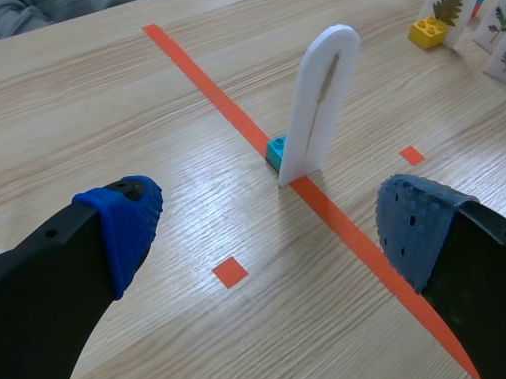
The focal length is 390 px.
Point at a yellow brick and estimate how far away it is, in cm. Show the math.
Pixel: (428, 30)
Edge pixels: (413, 25), (443, 40)
Size in pixels = √((443 - 413)² + (40 - 25)²) = 34 px
Real size ≈ 4.4 cm
Distance from the camera = focal length · real size / size in pixels = 390 · 4.4 / 34 = 50.5 cm
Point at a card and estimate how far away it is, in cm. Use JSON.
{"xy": [319, 99], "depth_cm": 28.6}
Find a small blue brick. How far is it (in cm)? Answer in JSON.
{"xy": [275, 150], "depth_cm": 35.4}
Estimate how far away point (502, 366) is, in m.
0.08
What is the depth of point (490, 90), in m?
0.46
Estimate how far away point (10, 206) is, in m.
0.33
